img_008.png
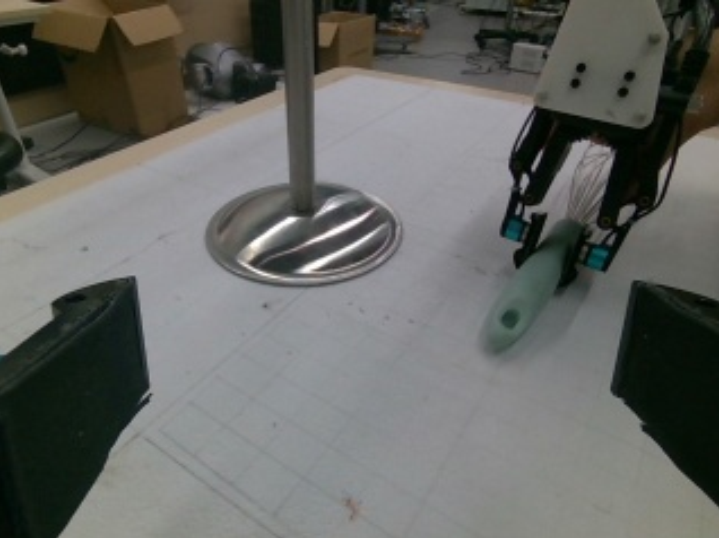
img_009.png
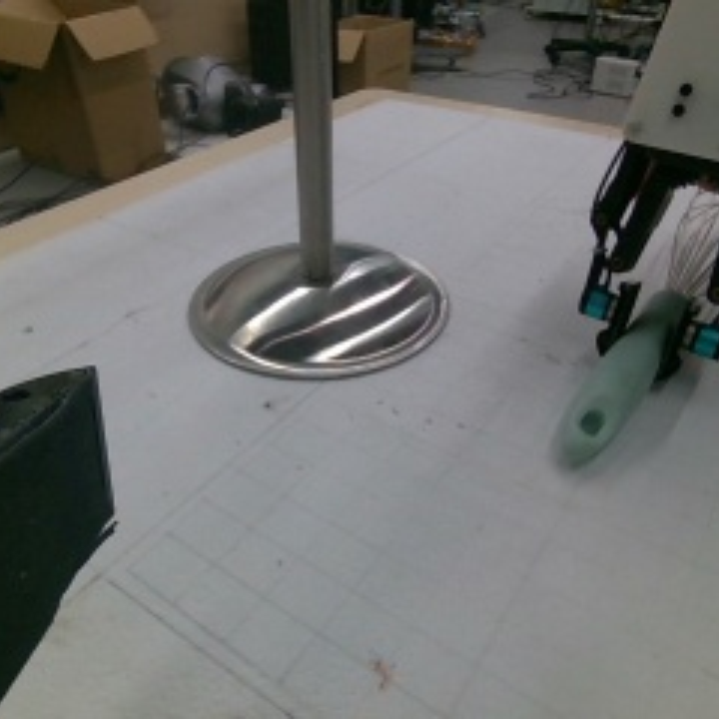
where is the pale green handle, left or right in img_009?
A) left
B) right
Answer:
B)
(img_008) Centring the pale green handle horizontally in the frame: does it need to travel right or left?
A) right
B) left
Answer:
B)
